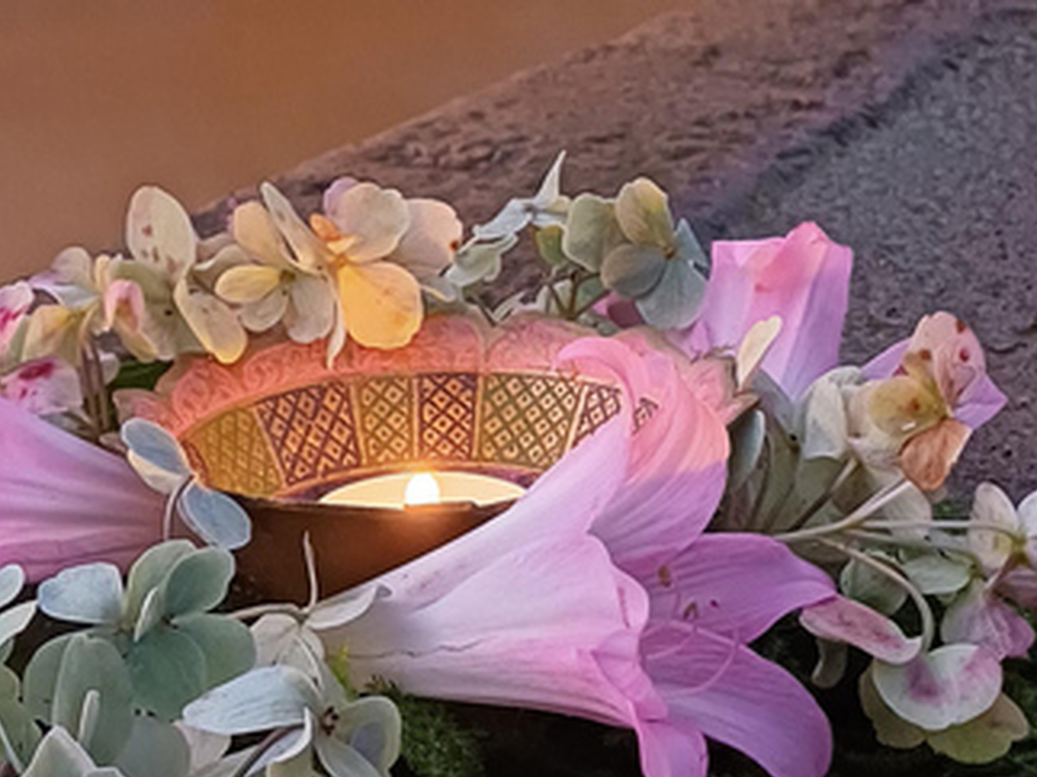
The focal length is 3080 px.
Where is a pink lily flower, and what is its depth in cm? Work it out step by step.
Location: (614, 598)
Opposite edges: (390, 573), (826, 720)
Size in the image = √((826 − 390)² + (720 − 573)²) = 460 px
True size ≈ 7.8 cm
Depth = focal length × true size / size in the image = 3080 × 7.8 / 460 = 52.2 cm
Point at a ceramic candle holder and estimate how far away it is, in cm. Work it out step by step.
Location: (370, 435)
Opposite edges: (203, 473), (614, 390)
Size in the image = √((614 − 203)² + (473 − 390)²) = 419 px
True size ≈ 8.3 cm
Depth = focal length × true size / size in the image = 3080 × 8.3 / 419 = 61.0 cm
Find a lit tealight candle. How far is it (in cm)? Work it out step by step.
Location: (425, 489)
Opposite edges: (322, 499), (521, 489)
Size in the image = √((521 − 322)² + (499 − 489)²) = 199 px
True size ≈ 4.0 cm
Depth = focal length × true size / size in the image = 3080 × 4.0 / 199 = 61.9 cm
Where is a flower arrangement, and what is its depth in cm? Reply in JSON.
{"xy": [316, 682], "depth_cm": 50.1}
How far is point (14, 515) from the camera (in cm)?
54.1
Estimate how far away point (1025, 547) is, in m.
0.548
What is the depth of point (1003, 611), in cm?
54.8
